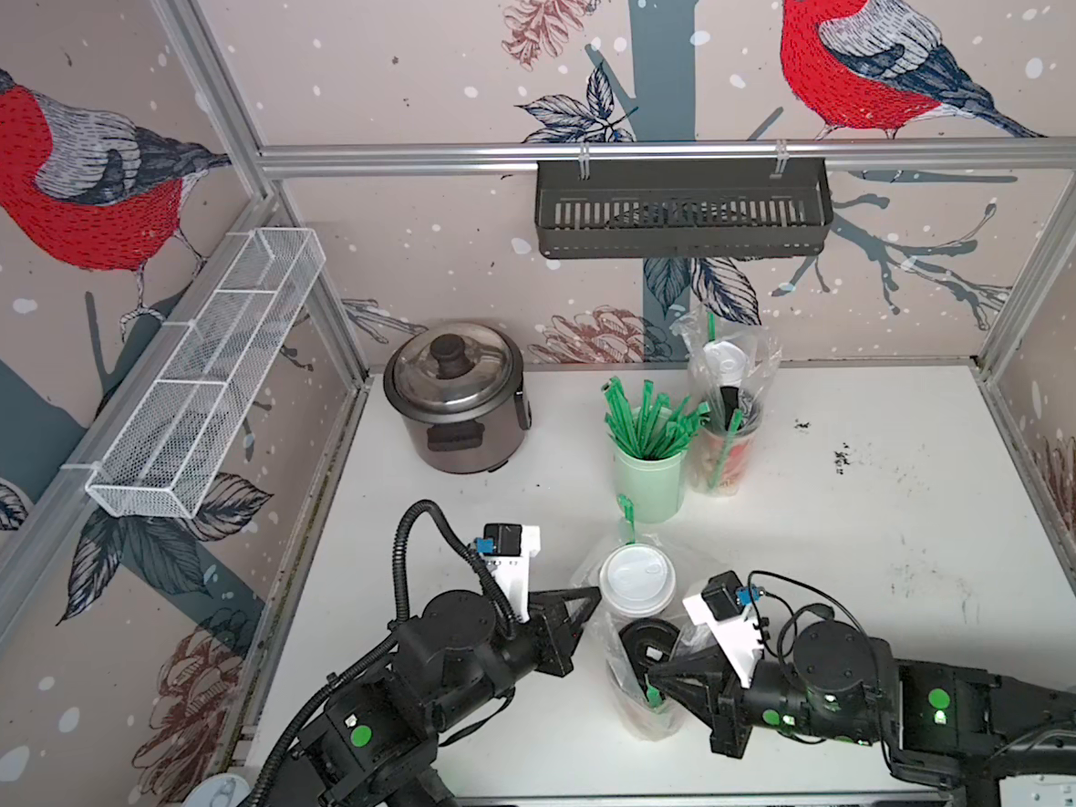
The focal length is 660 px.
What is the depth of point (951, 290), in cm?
116.5
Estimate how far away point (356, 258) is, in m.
1.09
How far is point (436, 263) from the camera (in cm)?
111.3
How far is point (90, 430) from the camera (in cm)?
67.3
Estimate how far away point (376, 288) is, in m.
1.16
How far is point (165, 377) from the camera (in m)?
0.74
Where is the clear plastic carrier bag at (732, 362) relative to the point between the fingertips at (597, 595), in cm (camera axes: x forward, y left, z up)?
28.6, -18.4, 27.5
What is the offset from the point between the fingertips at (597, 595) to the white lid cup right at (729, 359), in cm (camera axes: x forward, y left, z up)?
29.0, -17.9, 27.9
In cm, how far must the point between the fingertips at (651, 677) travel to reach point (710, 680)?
7.7
